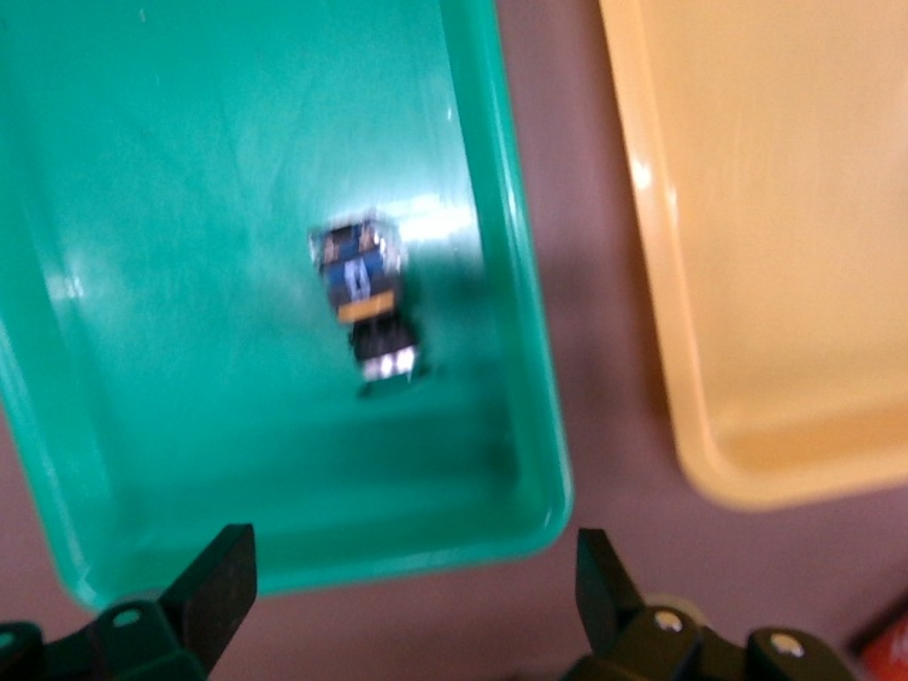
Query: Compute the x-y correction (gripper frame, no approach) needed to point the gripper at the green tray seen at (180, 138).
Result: 116 millimeters to the left / 143 millimeters up
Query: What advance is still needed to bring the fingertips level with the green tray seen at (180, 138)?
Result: 107 millimeters
